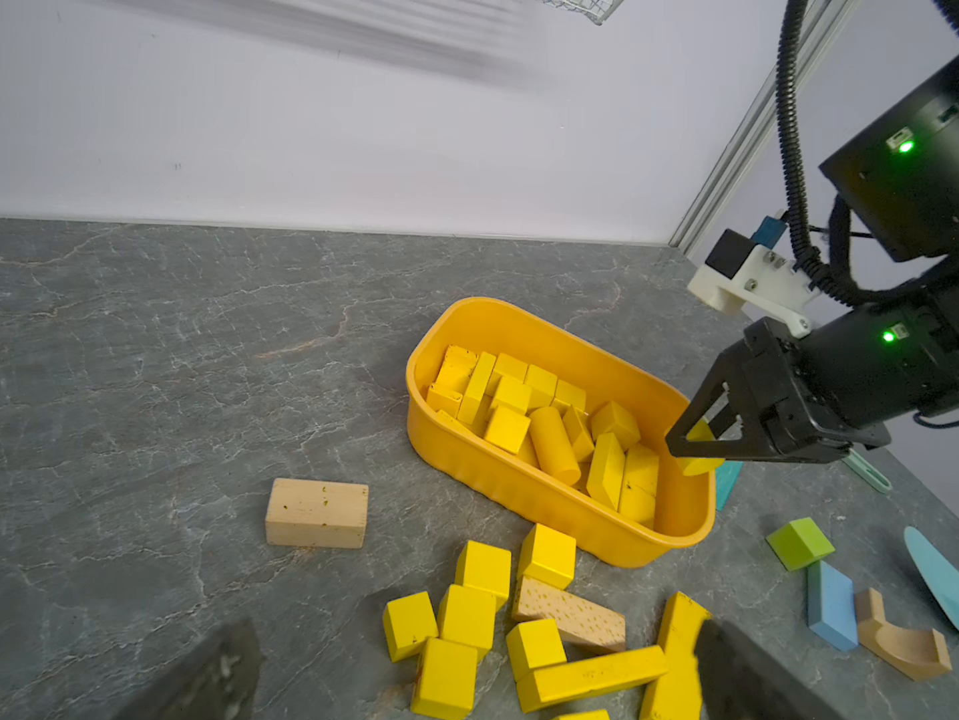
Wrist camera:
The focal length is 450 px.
Q1. For the yellow-orange oval plastic tub at x=483, y=324, the stationary target, which direction must the light blue block at x=830, y=589 be moved horizontally in the image?
1) left
2) right
A1. 1

Q2. Which side of the image would the plain tan wooden block at x=314, y=511 move toward on its way to the light blue block at x=830, y=589, the left or the right?
1) right
2) left
A2. 1

Q3. To reach the plain tan wooden block at x=314, y=511, which is stationary, would the yellow-orange oval plastic tub at x=483, y=324 move closer to the camera or farther from the camera?
1) closer
2) farther
A3. 1

Q4. To put the light blue block at x=830, y=589 at the yellow-orange oval plastic tub at x=483, y=324, which way in the frame must it move? Choose up or down.
1) up
2) down
A4. 1

Q5. Toward which side of the frame must the plain tan wooden block at x=314, y=511 be moved to get to the green wooden cube at x=799, y=544? Choose left or right.
1) left
2) right
A5. 2

